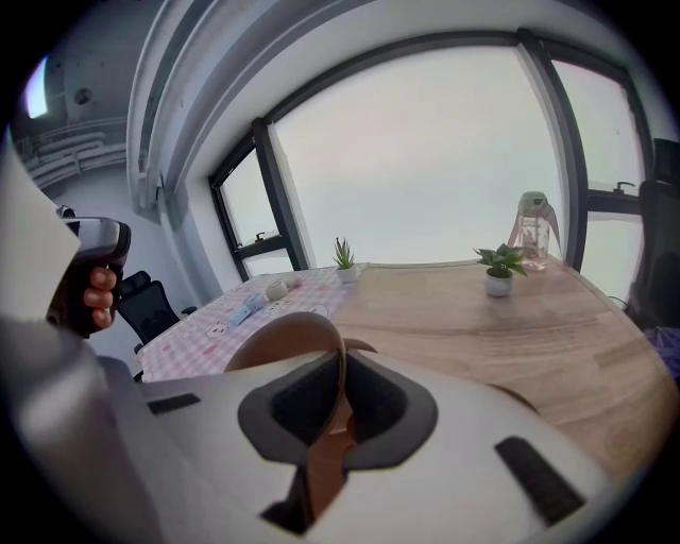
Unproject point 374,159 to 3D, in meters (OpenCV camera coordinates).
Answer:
(0.161, -0.570, 0.707)

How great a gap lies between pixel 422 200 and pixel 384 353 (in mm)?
736

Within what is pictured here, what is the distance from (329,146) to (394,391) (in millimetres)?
1055

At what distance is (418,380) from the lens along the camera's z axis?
64 millimetres

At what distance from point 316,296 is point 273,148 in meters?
1.110

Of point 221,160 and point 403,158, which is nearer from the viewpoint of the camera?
point 403,158

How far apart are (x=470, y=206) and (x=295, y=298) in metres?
0.835

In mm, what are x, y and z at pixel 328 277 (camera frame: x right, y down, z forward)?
(-50, 21, 581)

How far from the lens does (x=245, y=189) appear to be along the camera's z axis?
46.36 inches

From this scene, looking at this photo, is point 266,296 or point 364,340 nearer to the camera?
point 364,340

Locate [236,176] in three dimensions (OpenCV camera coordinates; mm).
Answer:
(-958, -860, 1164)

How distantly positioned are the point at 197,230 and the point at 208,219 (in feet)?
0.538

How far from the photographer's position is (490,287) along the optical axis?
0.240 metres

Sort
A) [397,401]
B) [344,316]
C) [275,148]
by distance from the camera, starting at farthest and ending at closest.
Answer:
[275,148] → [344,316] → [397,401]

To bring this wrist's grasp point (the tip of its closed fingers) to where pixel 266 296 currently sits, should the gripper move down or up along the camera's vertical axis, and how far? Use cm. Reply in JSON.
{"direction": "down", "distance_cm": 3.9}

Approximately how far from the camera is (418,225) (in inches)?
29.40

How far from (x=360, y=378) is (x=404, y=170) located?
0.852 meters

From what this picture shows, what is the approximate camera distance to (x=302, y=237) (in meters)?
1.122

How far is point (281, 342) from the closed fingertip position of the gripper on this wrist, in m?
0.065

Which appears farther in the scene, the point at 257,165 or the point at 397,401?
the point at 257,165

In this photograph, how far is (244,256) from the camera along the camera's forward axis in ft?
4.877

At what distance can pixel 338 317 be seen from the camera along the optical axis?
0.342 m

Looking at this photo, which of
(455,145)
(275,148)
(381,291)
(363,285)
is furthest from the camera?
(275,148)

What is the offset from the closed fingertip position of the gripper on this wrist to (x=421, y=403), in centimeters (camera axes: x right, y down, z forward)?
(3.7, -0.2, -5.8)

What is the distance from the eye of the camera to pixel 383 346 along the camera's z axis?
23.3cm

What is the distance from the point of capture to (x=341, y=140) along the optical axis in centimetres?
73.3

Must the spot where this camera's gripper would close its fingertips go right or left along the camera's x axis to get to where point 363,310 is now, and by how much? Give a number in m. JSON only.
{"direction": "right", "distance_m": 0.053}
